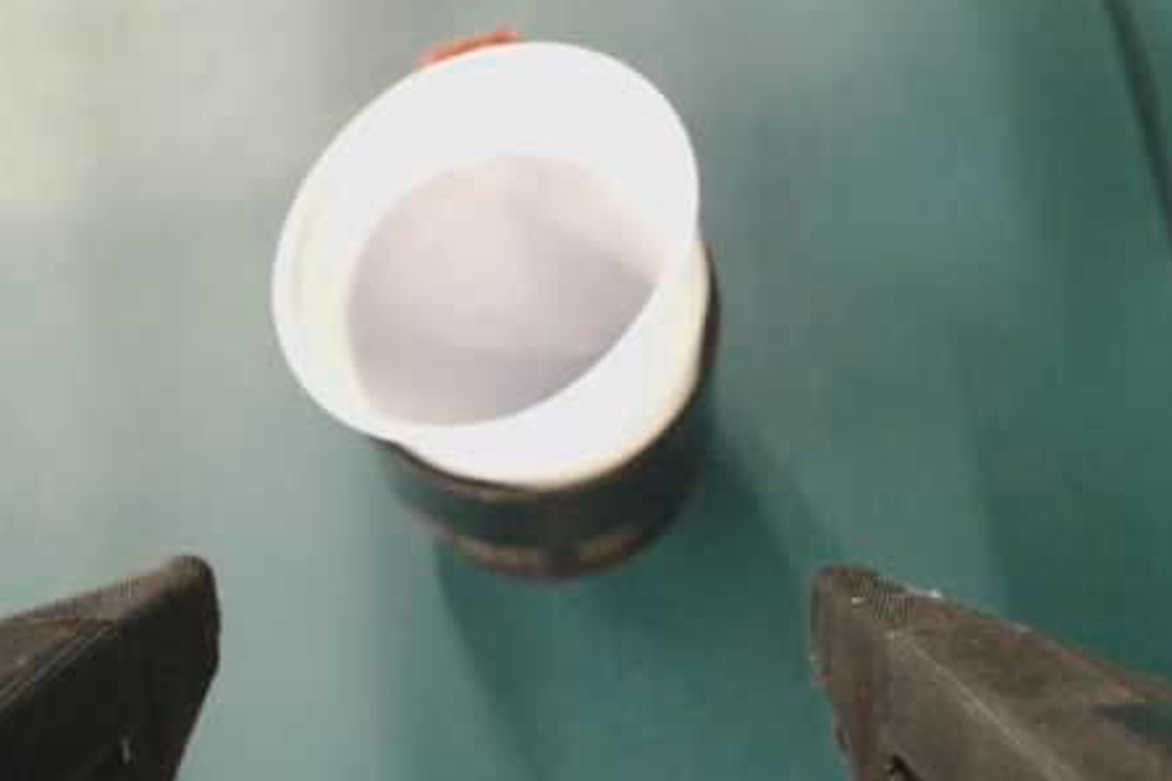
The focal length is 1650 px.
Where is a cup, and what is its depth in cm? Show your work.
Position in the image: (494, 284)
Endpoints: (458, 56), (532, 572)
Span in pixels = √((532 - 458)² + (572 - 56)²) = 521 px
Physical span ≈ 10.2 cm
Distance from the camera = focal length · physical span / span in pixels = 1650 · 10.2 / 521 = 32.3 cm
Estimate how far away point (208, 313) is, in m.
0.375
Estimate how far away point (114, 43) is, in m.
0.398
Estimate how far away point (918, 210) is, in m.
0.369
